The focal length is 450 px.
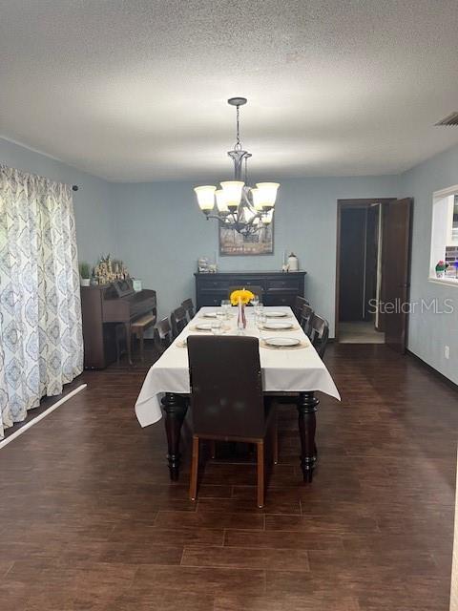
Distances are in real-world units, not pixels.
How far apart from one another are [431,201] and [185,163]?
2805 millimetres

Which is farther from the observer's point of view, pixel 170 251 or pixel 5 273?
pixel 170 251

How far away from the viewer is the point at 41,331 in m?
4.30

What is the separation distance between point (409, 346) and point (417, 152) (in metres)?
2.44

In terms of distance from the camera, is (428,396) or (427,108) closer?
(427,108)

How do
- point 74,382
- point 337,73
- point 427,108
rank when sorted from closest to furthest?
point 337,73 < point 427,108 < point 74,382

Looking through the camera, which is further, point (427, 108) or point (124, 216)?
point (124, 216)

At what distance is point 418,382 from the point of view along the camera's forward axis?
4.72 meters

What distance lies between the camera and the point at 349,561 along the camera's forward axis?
2.06m

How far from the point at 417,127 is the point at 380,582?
327 cm

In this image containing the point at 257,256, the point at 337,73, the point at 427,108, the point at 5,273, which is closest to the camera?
the point at 337,73

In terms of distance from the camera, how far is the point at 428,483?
8.91ft

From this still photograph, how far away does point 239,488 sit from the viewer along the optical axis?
2.70 m

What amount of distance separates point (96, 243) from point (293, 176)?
9.40ft

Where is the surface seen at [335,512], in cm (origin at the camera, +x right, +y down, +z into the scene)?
(58, 113, 245)

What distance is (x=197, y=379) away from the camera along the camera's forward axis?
246 cm

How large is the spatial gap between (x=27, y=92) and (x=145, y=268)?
4.21m

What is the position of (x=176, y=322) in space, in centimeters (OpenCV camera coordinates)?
(-47, 15, 406)

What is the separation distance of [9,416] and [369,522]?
288 cm

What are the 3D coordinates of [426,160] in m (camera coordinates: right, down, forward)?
(2.27, -1.67, 5.16)

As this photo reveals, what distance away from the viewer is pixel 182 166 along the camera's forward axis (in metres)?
5.36

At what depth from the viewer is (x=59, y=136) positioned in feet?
12.6

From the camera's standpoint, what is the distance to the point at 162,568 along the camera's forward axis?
2037mm
